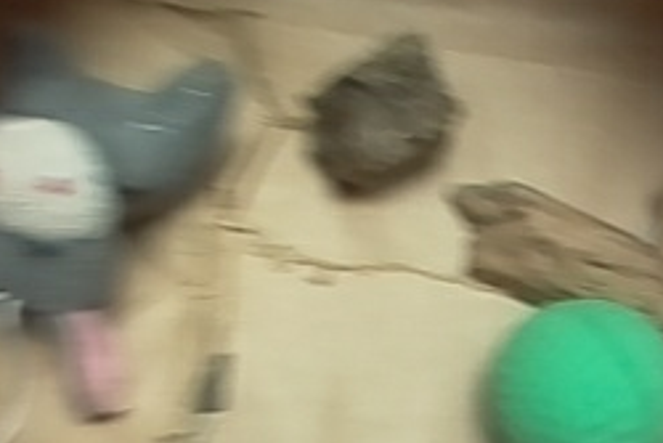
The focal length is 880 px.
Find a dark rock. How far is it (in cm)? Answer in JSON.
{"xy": [391, 112], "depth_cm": 20.1}
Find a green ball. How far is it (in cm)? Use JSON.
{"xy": [584, 380], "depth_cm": 17.8}
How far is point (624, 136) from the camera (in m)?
0.22
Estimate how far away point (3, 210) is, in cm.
17.7
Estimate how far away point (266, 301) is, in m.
0.21
